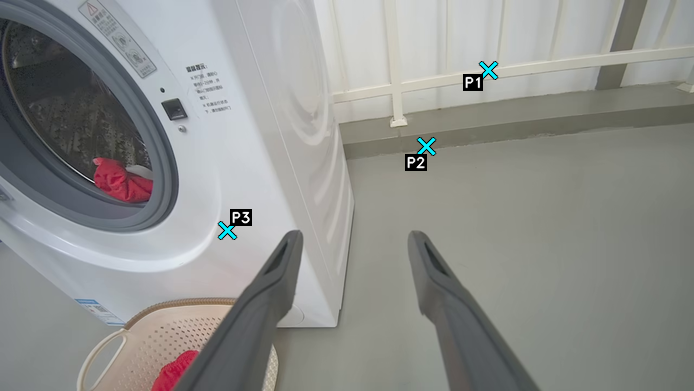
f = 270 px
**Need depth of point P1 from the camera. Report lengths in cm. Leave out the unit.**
111.2

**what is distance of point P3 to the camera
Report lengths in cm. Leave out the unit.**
40.8

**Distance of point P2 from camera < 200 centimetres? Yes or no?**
yes

